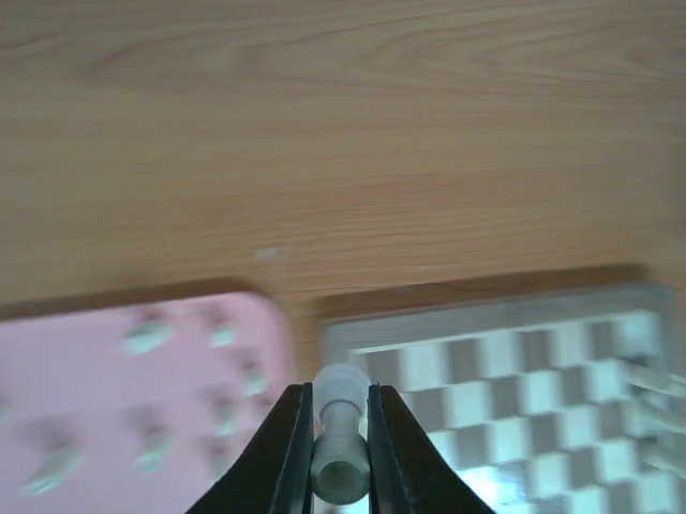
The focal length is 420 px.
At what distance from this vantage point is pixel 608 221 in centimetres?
35.5

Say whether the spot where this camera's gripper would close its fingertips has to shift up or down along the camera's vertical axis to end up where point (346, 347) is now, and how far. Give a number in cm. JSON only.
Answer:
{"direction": "down", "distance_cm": 2.5}

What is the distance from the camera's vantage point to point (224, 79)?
0.981ft

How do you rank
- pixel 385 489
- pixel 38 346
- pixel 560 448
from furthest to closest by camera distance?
pixel 560 448
pixel 38 346
pixel 385 489

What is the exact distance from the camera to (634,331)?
32.5 centimetres

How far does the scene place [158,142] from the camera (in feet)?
0.946

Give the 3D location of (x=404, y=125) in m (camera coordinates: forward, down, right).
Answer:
(0.323, -0.103, 0.051)

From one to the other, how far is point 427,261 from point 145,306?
20.3cm

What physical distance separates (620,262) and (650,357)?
0.260 feet

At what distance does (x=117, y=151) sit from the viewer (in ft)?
0.929

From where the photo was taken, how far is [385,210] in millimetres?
317

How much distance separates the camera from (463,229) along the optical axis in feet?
1.078

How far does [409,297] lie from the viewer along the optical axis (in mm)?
318

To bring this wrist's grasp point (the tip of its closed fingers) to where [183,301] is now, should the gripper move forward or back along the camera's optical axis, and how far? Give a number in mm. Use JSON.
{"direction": "forward", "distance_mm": 183}

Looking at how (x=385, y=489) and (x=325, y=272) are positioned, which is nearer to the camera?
(x=385, y=489)

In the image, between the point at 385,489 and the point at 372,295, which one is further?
the point at 372,295

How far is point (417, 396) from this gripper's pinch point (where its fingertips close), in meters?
0.211

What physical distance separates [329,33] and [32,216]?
24.4 centimetres

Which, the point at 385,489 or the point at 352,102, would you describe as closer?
the point at 385,489

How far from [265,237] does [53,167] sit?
14.6cm

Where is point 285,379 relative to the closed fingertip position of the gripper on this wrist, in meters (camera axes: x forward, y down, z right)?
(0.197, 0.050, -0.038)

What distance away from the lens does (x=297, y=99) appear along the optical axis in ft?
1.011

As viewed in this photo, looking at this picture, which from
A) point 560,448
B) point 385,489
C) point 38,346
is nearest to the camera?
point 385,489

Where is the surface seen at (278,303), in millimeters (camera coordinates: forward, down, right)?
(298, 32, -43)

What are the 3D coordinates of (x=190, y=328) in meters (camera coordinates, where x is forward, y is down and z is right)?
(0.284, 0.047, -0.101)

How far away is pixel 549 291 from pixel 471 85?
0.588 feet

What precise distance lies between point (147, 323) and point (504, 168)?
293mm
